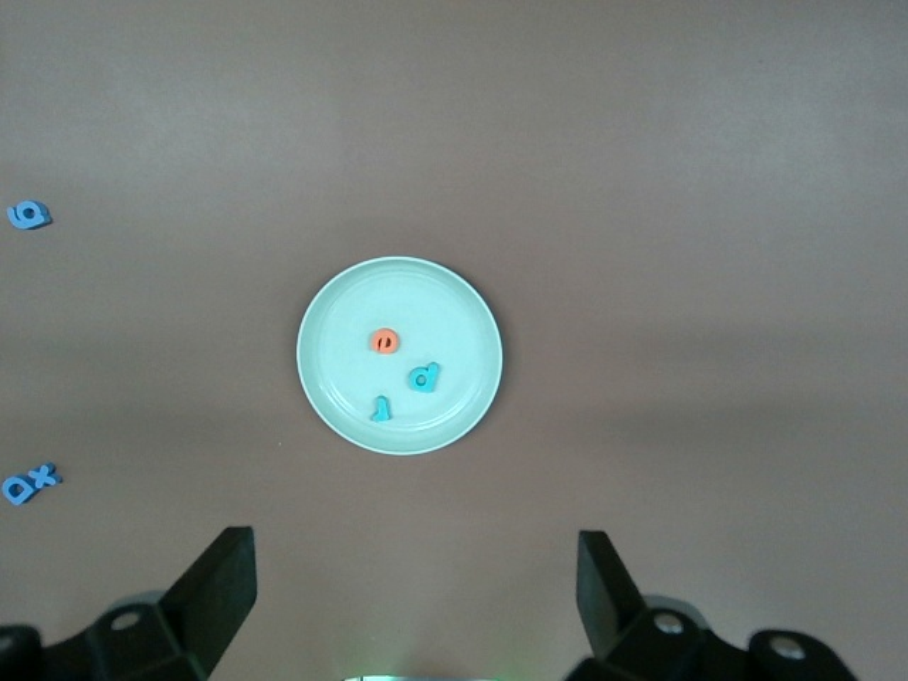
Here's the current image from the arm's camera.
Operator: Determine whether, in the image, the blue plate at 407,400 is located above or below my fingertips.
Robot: above
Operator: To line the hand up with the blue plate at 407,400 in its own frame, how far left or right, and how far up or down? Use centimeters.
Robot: left: 3.6 centimeters; down: 4.6 centimeters
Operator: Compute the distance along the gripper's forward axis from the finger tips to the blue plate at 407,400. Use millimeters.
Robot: roughly 396 millimeters
